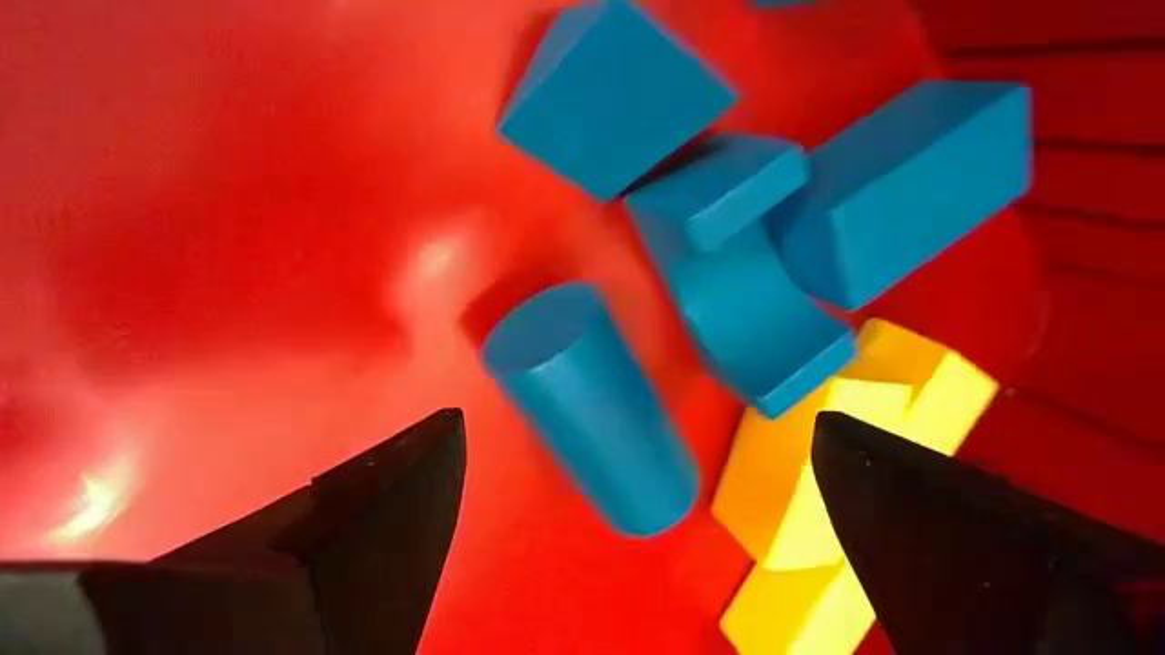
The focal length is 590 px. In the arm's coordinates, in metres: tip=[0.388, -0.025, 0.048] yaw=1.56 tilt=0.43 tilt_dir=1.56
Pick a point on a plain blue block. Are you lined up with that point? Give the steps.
Plain blue block: pixel (565, 370)
Where the gripper would land: (601, 398)
Error right in the image ~ -0.008 m
Error up in the image ~ 0.008 m
Image right, in the arm's axes = (cos(yaw), sin(yaw)) = (cos(1.56), sin(1.56)) = (0.011, 1.000)
Image up, in the arm's axes = (-sin(yaw), cos(yaw)) = (-1.000, 0.011)
Move = error right * image right + error up * image up = -0.008 * (0.011, 1.000) + 0.008 * (-1.000, 0.011) = (-0.008, -0.008) m
New position = tip + move = (0.388, -0.025) + (-0.008, -0.008) = (0.380, -0.033) m
Length of the move = sqrt((-0.008)**2 + (-0.008)**2) = 0.011 m
Lined up (within 0.02 m)? 0.011 < 0.02, so yes
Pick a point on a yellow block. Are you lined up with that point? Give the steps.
Yellow block: pixel (798, 612)
Where the gripper would land: (601, 398)
Error right in the image ~ 0.079 m
Error up in the image ~ -0.101 m
Image right, in the arm's axes = (cos(yaw), sin(yaw)) = (cos(1.56), sin(1.56)) = (0.011, 1.000)
Image up, in the arm's axes = (-sin(yaw), cos(yaw)) = (-1.000, 0.011)
Move = error right * image right + error up * image up = 0.079 * (0.011, 1.000) + (-0.101) * (-1.000, 0.011) = (0.102, 0.078) m
New position = tip + move = (0.388, -0.025) + (0.102, 0.078) = (0.490, 0.053) m
Length of the move = sqrt(0.102**2 + 0.078**2) = 0.128 m
Lined up (within 0.02 m)? 0.128 >= 0.02, so no
